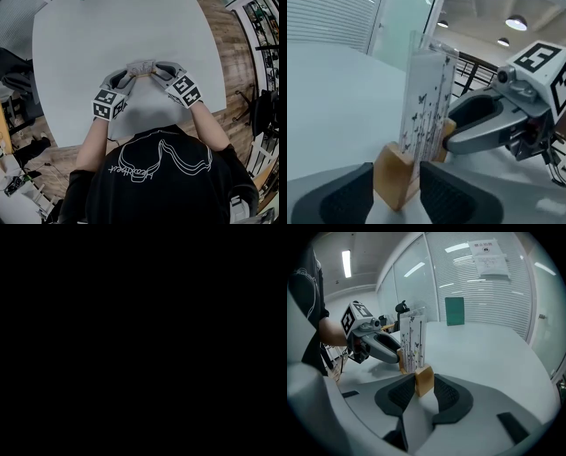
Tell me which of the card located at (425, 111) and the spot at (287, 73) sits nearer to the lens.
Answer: the card located at (425, 111)
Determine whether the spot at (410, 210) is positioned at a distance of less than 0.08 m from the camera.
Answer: no
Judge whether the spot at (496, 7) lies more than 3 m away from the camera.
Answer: yes
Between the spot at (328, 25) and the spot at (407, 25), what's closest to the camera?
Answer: the spot at (328, 25)
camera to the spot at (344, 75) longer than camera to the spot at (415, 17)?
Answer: no
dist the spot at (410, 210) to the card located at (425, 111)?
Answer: roughly 0.096 m
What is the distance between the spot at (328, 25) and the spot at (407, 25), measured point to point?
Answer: roughly 1.324 m
